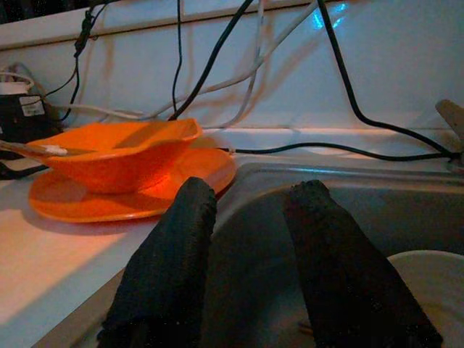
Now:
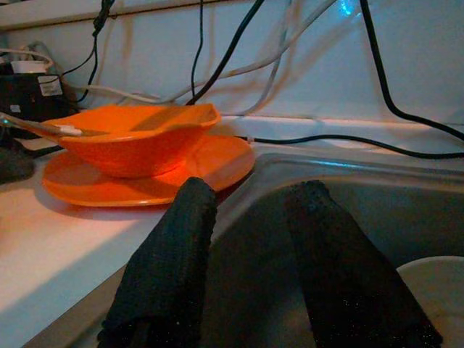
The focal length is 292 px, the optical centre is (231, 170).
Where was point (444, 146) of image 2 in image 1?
[410, 149]
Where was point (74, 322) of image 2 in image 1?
[70, 328]
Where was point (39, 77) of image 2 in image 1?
[21, 98]
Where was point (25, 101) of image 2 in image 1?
[7, 122]
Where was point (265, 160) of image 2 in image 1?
[246, 170]
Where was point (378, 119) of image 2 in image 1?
[348, 127]
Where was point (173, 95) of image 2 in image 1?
[155, 111]
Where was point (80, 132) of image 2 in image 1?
[66, 151]
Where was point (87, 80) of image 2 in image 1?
[69, 99]
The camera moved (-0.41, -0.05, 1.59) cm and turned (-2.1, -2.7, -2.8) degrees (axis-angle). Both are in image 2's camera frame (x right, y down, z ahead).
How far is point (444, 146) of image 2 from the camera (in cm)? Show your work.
In image 1: (410, 149)
Lens distortion: small
With the camera's turn undone = (410, 149) rotated by (2.1, 2.7, 2.8) degrees = (431, 147)
Shift in x = 431 - 444 = -13 px
Pixels from centre = 431 - 231 = 200 px
Depth = (focal length × move right - pixels from centre × move ahead) / shift = (292 × (-0.41) - 200 × 1.59) / (-13) = (-119.72 - 318) / (-13) = -437.72 / (-13) = 33.7 cm
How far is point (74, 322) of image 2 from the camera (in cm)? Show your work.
In image 1: (70, 328)
Lens distortion: small
With the camera's turn undone = (70, 328) rotated by (2.1, 2.7, 2.8) degrees = (83, 303)
Shift in y = 303 - 322 = -19 px
Pixels from centre = 303 - 170 = 133 px
Depth = (focal length × move down - pixels from centre × move ahead) / shift = (292 × (-0.05) - 133 × 1.59) / (-19) = (-14.6 - 211.47) / (-19) = -226.07 / (-19) = 11.9 cm
